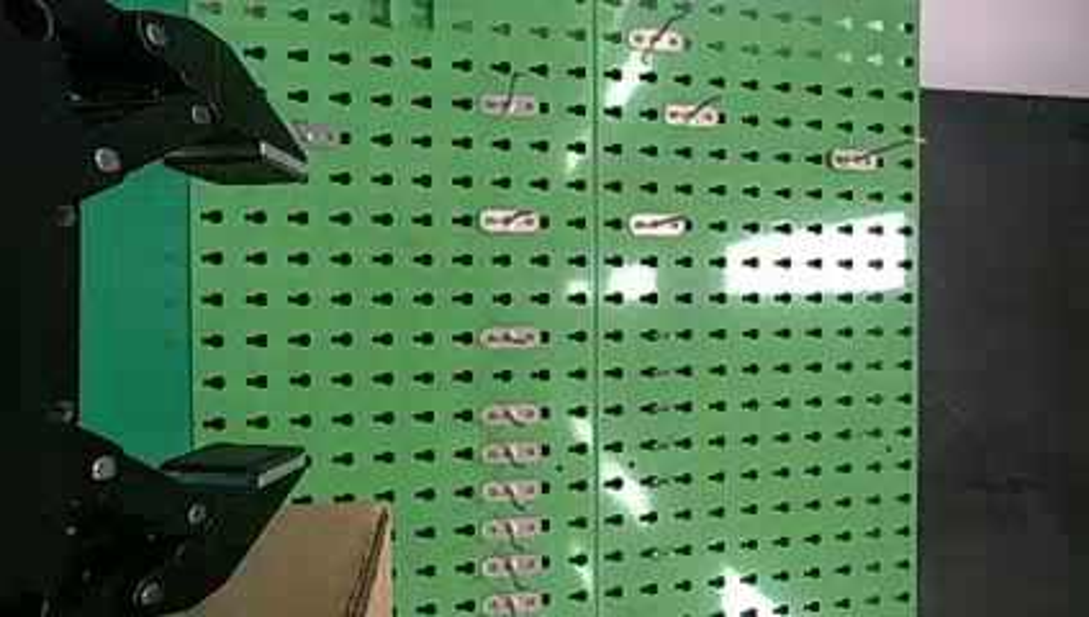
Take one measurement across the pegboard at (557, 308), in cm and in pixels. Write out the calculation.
True size ~ 109.1 cm
Opposite edges: (193, 308), (915, 308)
Size in pixels = 915 - 193 = 722 px
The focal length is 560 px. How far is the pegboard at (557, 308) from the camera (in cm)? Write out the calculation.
Distance = focal length * true size / size in pixels = 560 * 109.1 / 722 = 84.6 cm
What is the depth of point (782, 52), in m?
0.863
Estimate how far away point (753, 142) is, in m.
0.856
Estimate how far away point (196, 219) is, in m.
0.737
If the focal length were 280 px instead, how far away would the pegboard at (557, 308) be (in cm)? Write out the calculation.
Distance = focal length * true size / size in pixels = 280 * 109.1 / 722 = 42.3 cm
